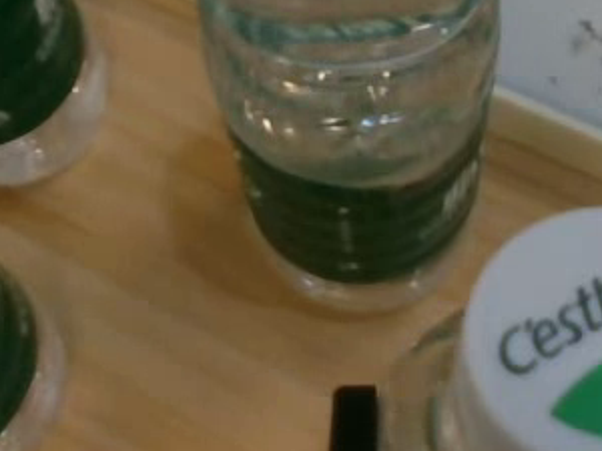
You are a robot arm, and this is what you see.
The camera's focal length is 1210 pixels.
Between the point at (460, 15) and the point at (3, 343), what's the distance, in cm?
14 cm

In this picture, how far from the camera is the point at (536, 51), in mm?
368 mm

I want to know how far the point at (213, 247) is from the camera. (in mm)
354 mm

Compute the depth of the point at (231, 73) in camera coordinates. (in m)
0.23 m

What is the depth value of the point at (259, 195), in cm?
28 cm

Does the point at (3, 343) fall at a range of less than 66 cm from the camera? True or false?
True

